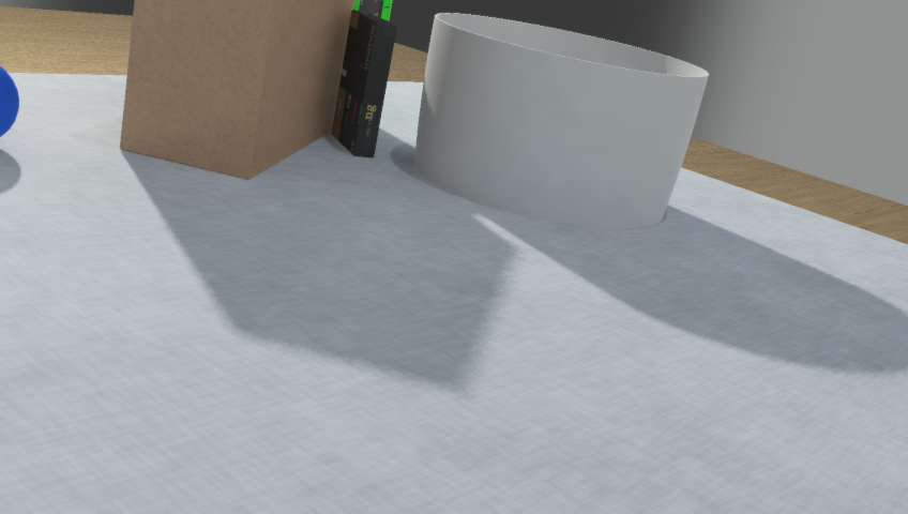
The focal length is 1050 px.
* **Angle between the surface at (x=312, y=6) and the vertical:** 0 degrees
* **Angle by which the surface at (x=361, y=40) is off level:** 90 degrees
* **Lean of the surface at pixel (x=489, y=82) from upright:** 1 degree
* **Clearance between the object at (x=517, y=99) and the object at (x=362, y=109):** 23mm
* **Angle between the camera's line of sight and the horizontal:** 18 degrees
